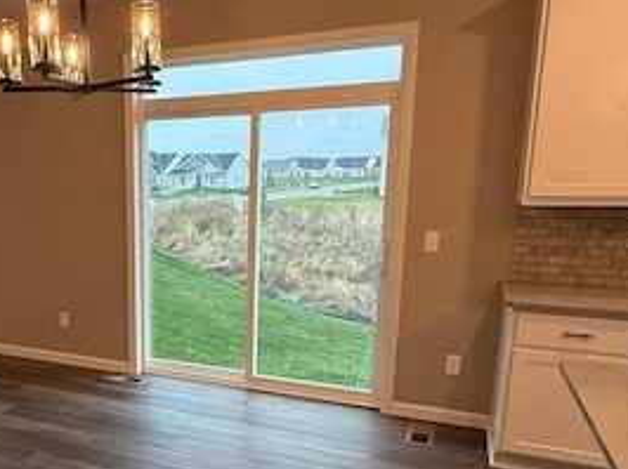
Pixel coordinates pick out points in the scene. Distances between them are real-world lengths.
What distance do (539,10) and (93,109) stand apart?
2693 mm

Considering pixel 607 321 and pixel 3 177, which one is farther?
pixel 3 177

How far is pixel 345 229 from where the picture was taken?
3969 mm

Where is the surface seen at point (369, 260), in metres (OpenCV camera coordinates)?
(0.29, 0.18, 3.94)

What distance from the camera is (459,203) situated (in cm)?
371

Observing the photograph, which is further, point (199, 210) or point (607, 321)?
point (199, 210)

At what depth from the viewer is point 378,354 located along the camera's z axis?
3857 mm

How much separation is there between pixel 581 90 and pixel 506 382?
1410 mm

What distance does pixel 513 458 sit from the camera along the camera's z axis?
327cm

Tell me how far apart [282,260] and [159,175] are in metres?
1.07

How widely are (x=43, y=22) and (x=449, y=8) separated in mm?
2320

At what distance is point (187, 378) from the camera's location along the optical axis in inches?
164

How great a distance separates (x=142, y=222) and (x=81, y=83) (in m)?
1.93

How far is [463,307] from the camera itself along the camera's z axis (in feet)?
12.3

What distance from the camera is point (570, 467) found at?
3.22 m

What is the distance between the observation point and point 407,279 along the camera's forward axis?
3.80m

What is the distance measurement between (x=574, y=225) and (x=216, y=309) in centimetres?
220

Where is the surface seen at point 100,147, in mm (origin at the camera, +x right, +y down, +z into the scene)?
(-1553, -632, 4117)

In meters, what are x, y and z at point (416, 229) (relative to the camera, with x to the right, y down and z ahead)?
(0.53, 0.00, 3.77)

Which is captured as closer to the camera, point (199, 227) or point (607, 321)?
point (607, 321)

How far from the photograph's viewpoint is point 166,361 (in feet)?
14.1
